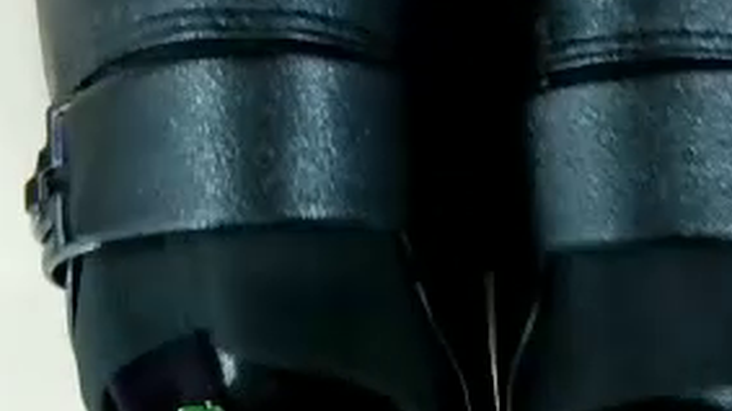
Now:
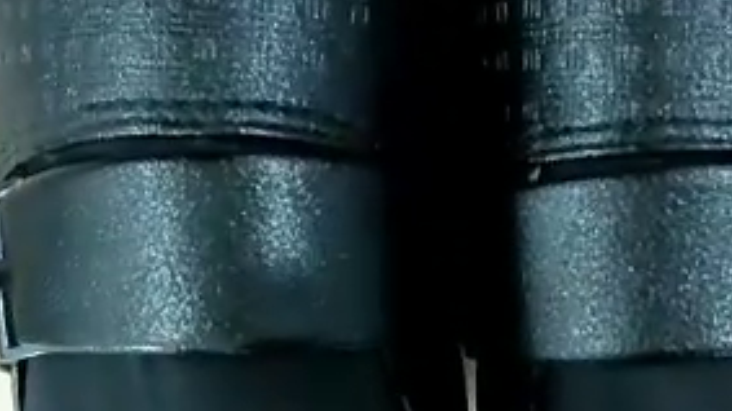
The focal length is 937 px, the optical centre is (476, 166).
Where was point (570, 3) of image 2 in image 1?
out of view
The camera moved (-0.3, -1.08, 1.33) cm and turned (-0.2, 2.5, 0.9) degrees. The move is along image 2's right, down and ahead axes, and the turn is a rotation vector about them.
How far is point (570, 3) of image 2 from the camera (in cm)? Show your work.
Same point in image 1: out of view, so can't triangulate
Depth ≈ 10.5 cm
